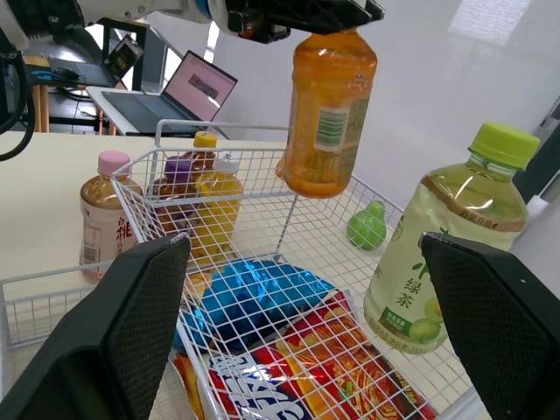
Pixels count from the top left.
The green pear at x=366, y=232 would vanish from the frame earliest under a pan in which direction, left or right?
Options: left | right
left

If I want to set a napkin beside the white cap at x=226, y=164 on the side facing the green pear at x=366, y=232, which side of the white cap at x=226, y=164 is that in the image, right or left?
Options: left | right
right

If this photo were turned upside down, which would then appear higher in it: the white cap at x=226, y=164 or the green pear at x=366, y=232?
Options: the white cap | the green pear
the green pear

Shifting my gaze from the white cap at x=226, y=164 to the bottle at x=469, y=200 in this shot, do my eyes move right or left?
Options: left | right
right

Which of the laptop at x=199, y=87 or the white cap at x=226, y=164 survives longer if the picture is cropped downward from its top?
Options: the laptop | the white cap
the white cap

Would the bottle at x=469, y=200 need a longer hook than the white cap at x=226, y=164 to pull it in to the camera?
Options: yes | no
no

